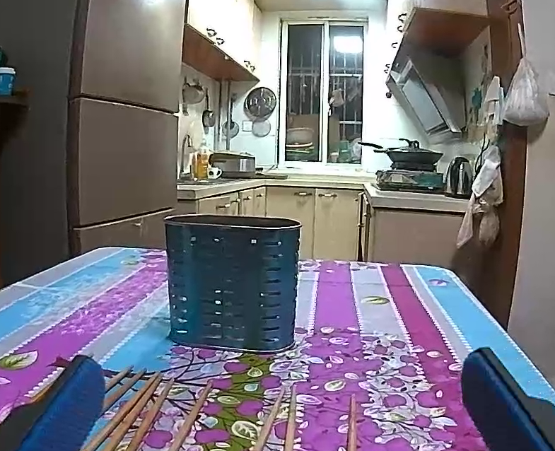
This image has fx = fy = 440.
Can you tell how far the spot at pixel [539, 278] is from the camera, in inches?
58.6in
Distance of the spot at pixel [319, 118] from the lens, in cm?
385.1cm
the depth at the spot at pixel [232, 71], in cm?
329.9cm
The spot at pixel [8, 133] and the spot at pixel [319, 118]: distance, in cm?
306.6cm
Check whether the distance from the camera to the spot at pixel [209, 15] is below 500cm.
yes
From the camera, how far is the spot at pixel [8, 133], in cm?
110.9cm
